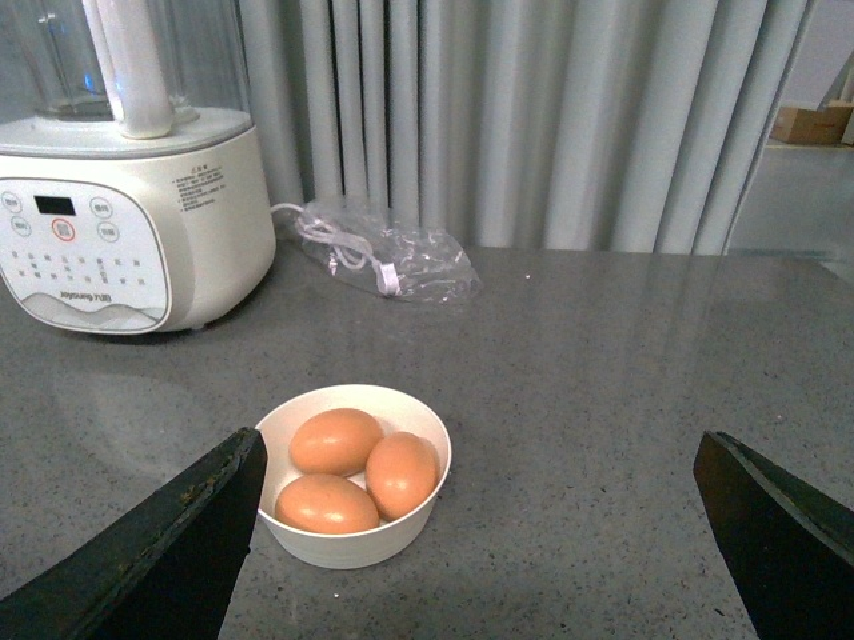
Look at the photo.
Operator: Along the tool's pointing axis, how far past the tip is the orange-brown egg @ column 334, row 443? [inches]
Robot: 6.5 in ahead.
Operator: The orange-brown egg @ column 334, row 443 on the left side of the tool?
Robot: yep
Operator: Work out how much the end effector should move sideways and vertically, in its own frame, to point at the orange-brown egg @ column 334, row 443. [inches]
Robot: Go 2.6 in left and 6.0 in down.
